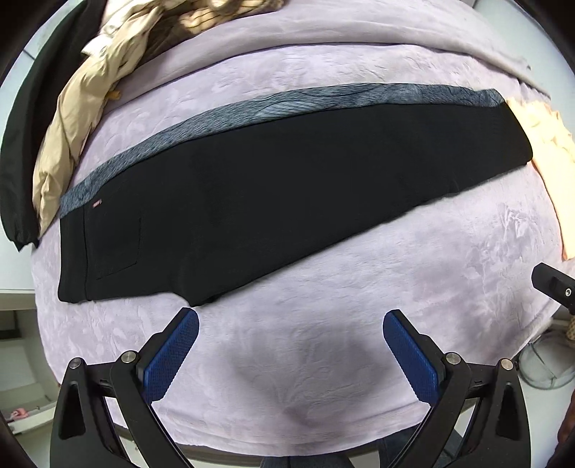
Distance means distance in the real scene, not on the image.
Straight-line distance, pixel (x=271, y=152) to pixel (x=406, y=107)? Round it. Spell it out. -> Seven inches
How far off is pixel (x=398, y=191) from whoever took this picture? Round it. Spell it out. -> Eight inches
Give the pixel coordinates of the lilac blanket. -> (x=323, y=324)
